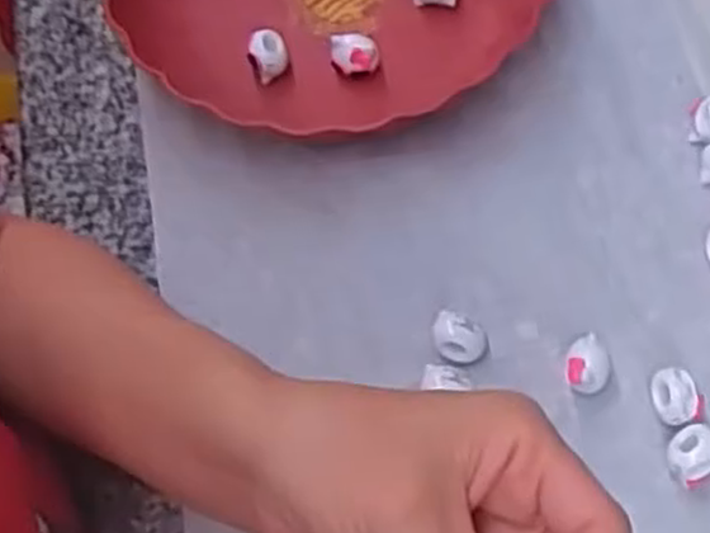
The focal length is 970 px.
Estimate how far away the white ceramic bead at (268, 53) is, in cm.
53.0
